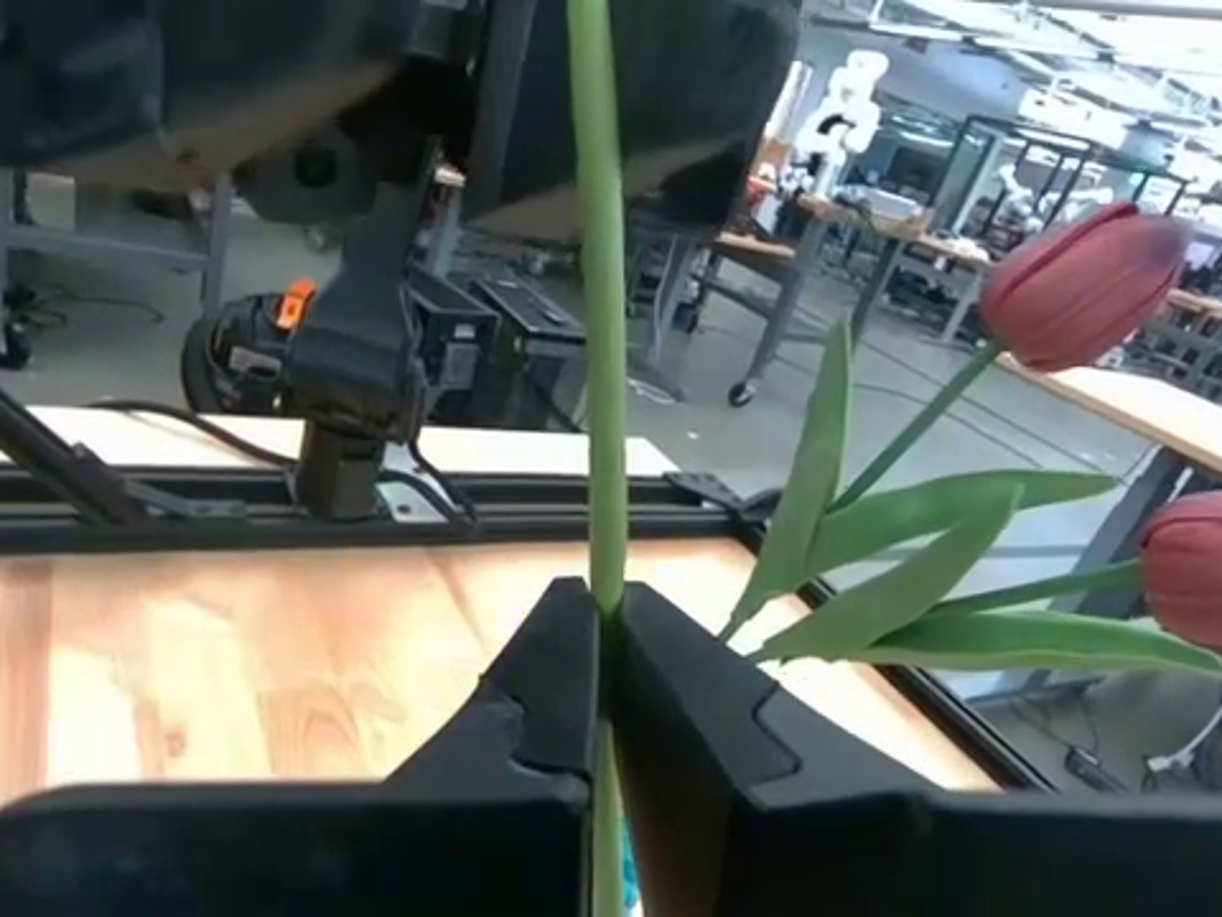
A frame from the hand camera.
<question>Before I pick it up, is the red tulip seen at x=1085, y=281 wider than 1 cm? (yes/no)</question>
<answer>Yes</answer>
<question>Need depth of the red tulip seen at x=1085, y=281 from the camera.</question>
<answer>I'd say 0.206 m.</answer>
